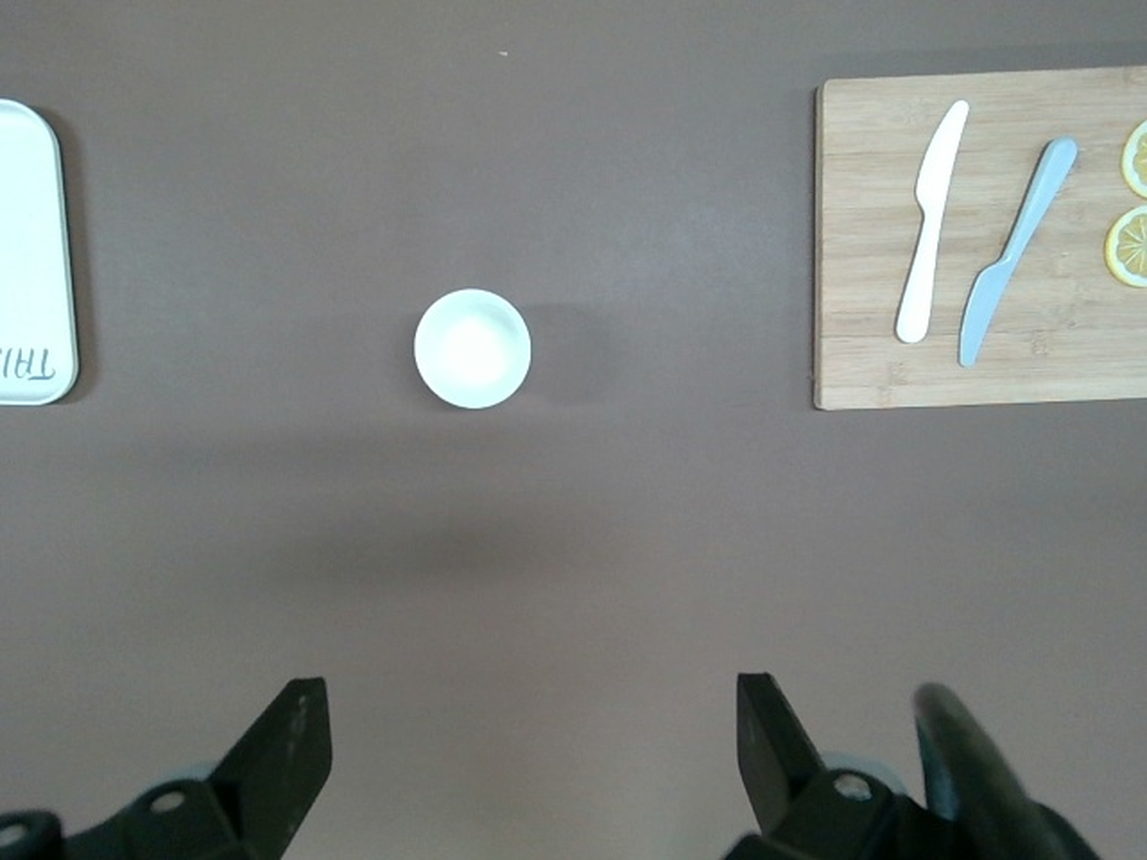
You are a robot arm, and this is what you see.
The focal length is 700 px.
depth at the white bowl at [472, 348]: 49.3cm
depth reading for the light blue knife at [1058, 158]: 49.4cm
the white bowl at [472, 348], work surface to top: 6.8cm
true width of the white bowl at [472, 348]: 7.6cm
